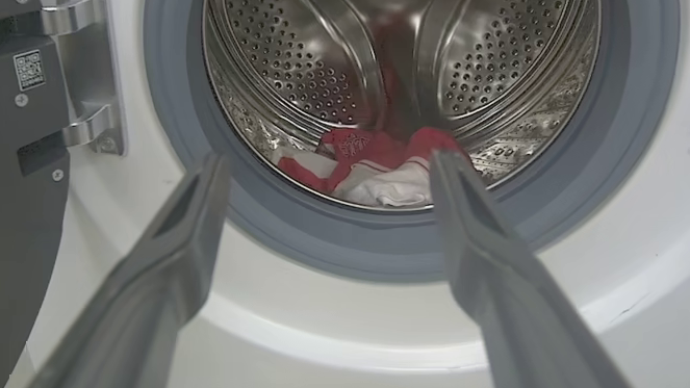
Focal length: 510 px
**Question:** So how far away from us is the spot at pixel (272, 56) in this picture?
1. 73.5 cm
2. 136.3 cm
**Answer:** 1

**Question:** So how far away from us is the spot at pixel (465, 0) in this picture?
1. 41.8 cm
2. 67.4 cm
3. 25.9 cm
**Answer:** 2

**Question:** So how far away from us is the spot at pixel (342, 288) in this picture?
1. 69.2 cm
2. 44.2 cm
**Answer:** 2

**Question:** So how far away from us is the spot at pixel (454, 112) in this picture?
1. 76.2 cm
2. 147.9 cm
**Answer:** 1

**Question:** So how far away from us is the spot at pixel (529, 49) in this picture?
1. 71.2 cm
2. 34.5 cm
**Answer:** 1

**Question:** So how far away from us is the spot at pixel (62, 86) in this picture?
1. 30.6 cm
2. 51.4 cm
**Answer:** 1

